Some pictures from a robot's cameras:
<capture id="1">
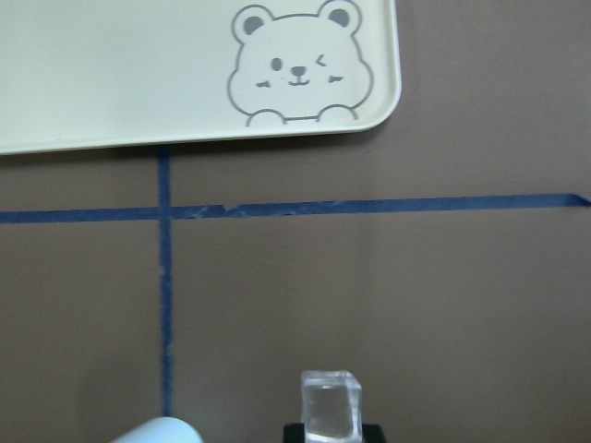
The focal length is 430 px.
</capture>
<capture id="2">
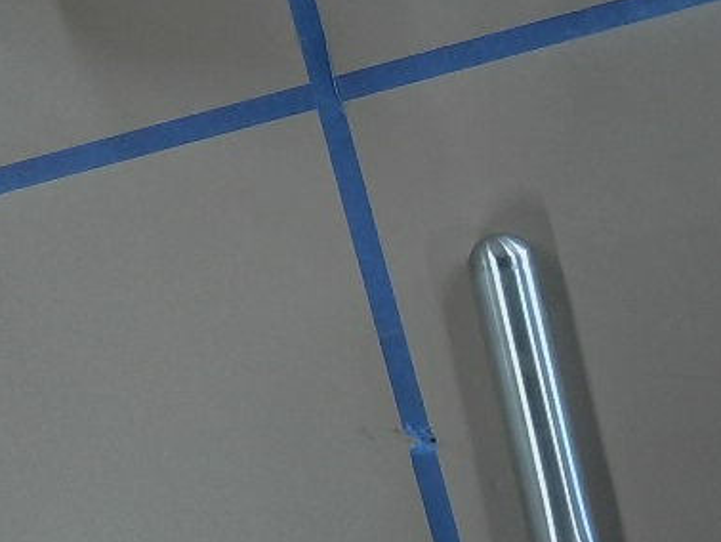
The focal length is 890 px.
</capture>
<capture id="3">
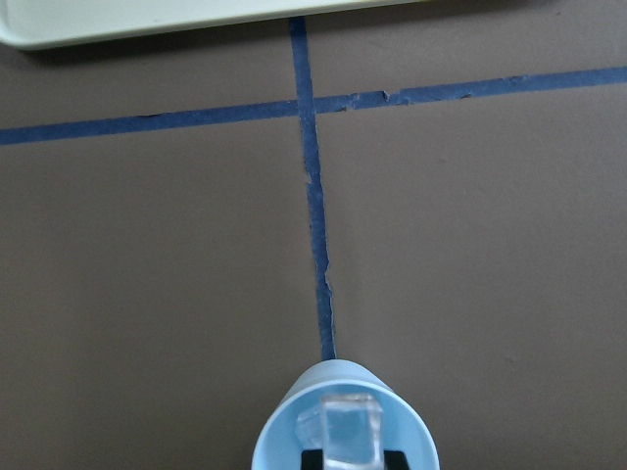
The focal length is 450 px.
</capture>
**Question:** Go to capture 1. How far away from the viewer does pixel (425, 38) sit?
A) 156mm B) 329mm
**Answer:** B

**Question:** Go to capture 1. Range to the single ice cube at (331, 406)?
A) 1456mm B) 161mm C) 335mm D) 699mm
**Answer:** B

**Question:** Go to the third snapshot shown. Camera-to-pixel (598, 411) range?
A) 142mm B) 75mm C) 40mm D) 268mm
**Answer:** D

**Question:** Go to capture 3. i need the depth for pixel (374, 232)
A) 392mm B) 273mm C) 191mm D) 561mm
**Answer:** B

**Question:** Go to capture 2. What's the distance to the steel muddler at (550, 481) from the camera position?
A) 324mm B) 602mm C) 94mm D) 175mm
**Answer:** A

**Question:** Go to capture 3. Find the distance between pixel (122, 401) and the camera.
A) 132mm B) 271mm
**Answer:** B

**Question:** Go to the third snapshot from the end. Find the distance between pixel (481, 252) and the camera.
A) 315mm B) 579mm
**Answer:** A

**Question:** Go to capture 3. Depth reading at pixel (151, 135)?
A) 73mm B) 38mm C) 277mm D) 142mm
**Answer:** C

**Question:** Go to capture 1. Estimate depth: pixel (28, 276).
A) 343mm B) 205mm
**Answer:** A

